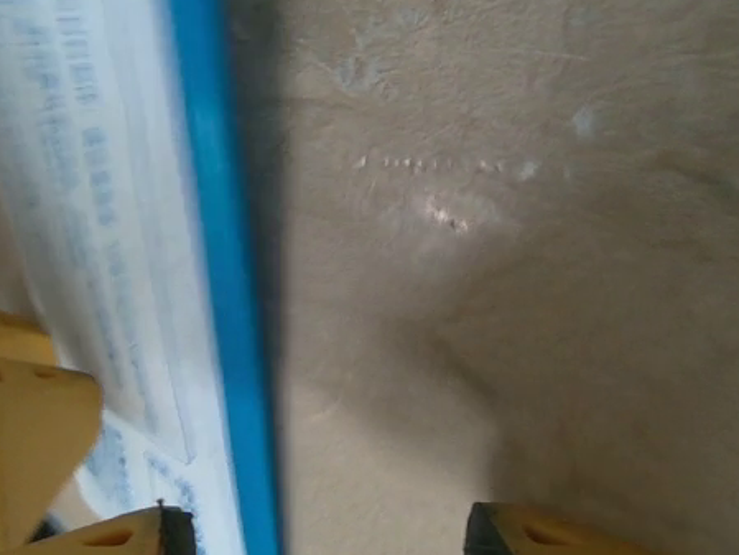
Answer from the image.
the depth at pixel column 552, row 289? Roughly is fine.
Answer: Along the camera's viewing axis, pixel column 552, row 289 is 8cm out.
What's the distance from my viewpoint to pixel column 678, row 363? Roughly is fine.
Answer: From the lens, pixel column 678, row 363 is about 7cm away.
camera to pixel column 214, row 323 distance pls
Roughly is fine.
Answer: From where the picture was taken, pixel column 214, row 323 is about 11cm away.
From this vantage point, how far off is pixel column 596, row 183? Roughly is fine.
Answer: From where the picture was taken, pixel column 596, row 183 is about 7cm away.
